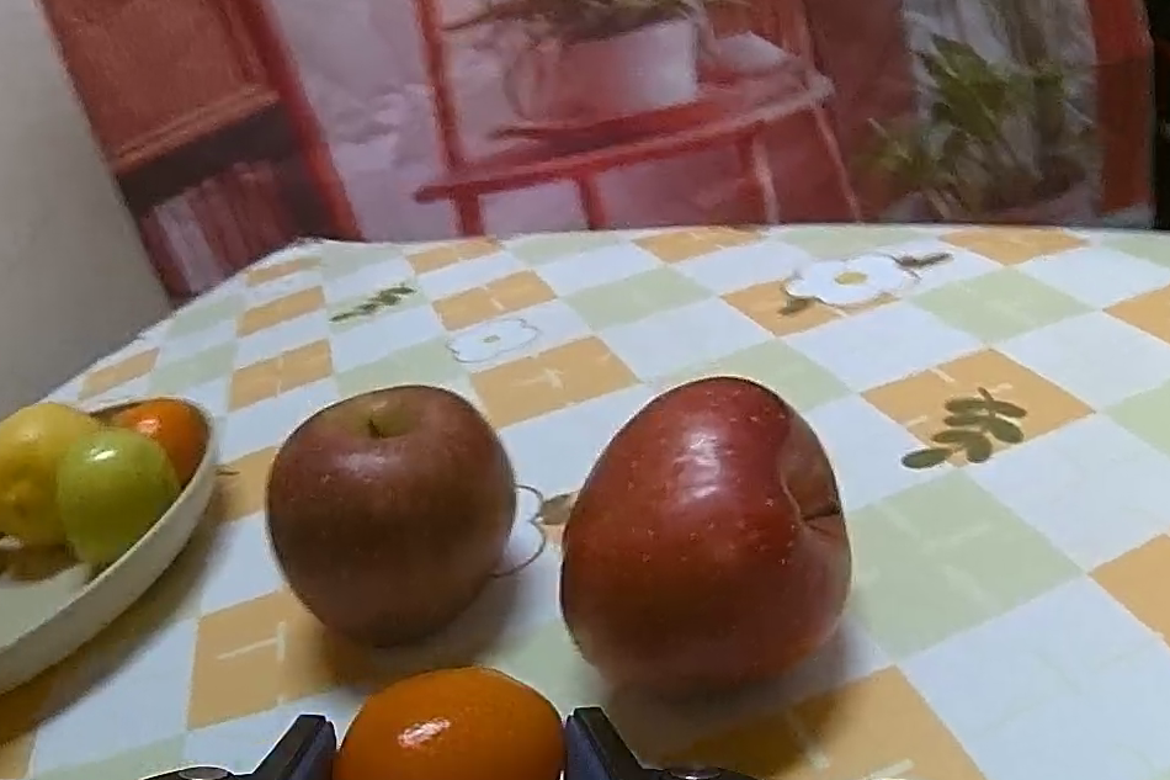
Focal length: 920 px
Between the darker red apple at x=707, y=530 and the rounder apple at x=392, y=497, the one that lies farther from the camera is the rounder apple.
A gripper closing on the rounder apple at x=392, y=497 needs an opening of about 6cm.
